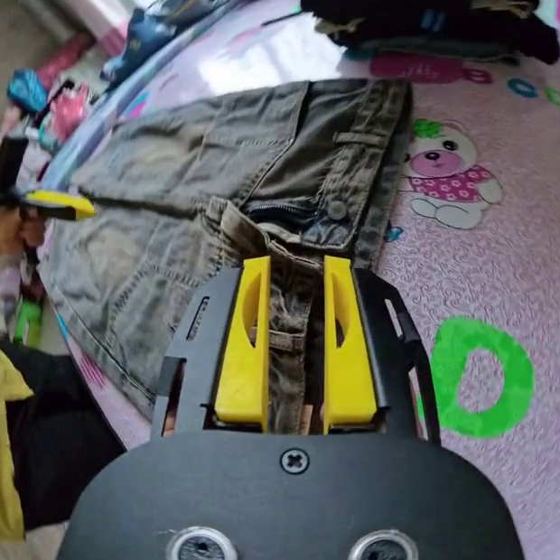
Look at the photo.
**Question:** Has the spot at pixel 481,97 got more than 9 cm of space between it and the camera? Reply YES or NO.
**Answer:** YES

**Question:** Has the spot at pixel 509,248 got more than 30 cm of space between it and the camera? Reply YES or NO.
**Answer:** NO

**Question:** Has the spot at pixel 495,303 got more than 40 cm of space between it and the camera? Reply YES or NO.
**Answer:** NO

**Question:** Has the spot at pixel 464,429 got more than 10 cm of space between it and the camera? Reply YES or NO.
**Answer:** YES

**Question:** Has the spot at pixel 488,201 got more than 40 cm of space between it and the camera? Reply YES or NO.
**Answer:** NO

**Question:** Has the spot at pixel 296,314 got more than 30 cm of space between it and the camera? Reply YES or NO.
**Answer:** NO

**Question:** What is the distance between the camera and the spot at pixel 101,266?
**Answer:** 37.7 cm

